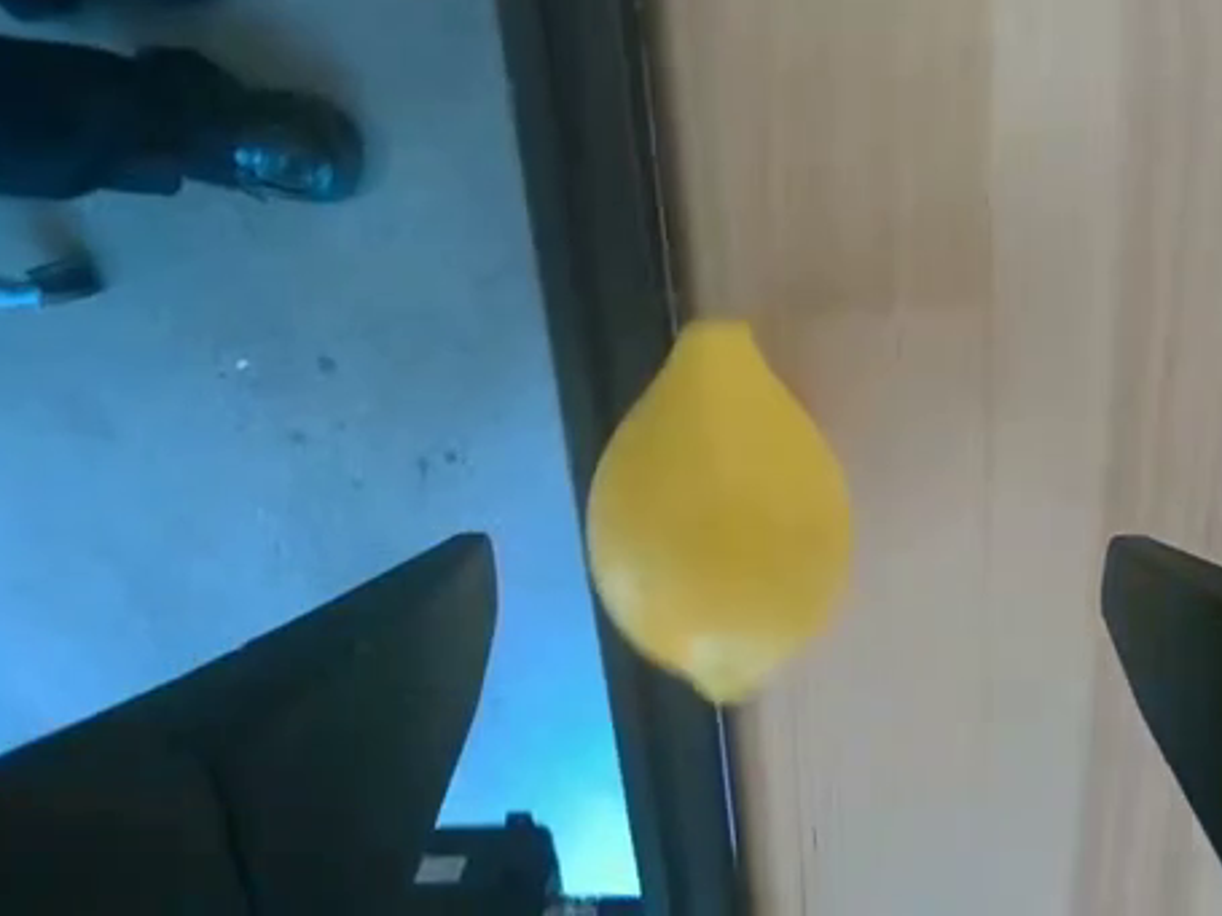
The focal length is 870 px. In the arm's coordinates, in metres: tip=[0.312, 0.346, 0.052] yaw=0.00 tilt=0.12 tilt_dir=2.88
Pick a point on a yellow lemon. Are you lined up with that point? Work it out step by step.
Yellow lemon: pixel (721, 495)
Where the gripper would land: (832, 481)
Offset right in the picture ≈ -0.018 m
Offset up in the picture ≈ -0.001 m
Picture right, in the arm's axes = (cos(yaw), sin(yaw)) = (cos(0.00), sin(0.00)) = (1.000, 0.000)
Picture up, in the arm's axes = (-sin(yaw), cos(yaw)) = (0.000, 1.000)
Move = offset right × picture right + offset up × picture up = -0.018 × (1.000, 0.000) + (-0.001) × (0.000, 1.000) = (-0.018, -0.001) m
Goal = tip + move = (0.312, 0.346) + (-0.018, -0.001) = (0.294, 0.345) m
Length of the move = √((-0.018)² + (-0.001)²) = 0.018 m
Lined up (within 0.02 m)? 0.018 < 0.02, so yes
